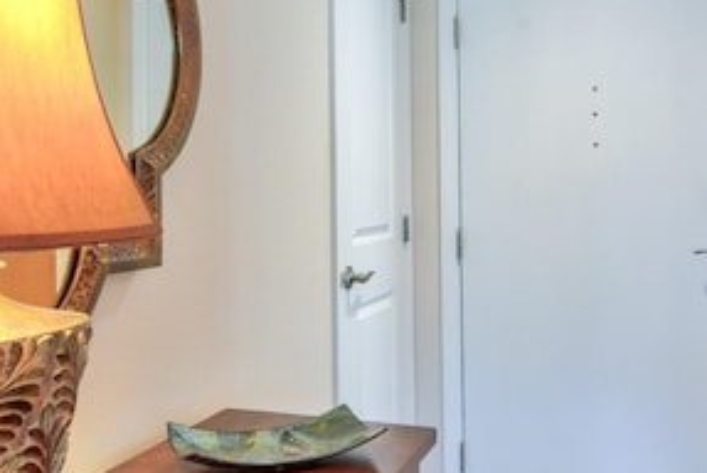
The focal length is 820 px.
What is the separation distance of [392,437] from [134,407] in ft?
1.43

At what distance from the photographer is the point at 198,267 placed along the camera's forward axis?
5.23 feet

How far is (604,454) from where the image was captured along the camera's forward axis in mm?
2759

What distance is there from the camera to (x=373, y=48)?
2.58 m

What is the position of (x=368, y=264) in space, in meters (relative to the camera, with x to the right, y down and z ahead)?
(0.05, 0.08, 2.51)

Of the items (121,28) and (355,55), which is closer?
(121,28)

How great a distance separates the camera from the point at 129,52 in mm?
1340

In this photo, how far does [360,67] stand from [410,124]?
45cm

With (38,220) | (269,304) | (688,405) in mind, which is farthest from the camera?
(688,405)

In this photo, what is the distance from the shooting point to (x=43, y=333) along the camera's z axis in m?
0.74

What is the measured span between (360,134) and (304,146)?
460mm

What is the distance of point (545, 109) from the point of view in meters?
2.72

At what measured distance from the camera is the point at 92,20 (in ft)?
4.07

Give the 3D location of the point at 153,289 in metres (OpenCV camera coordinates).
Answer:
(-0.35, 0.09, 1.46)

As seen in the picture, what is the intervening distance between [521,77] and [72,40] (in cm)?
218

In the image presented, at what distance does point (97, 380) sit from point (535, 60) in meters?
1.91

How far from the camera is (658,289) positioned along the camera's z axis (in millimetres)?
2644

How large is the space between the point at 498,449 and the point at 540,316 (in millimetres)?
484

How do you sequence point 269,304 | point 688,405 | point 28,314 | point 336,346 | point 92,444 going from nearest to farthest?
1. point 28,314
2. point 92,444
3. point 269,304
4. point 336,346
5. point 688,405

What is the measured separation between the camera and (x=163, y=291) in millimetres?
1486

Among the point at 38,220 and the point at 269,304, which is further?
the point at 269,304

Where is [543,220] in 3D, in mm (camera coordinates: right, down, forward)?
(634, -59, 2755)

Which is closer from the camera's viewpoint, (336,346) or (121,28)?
(121,28)
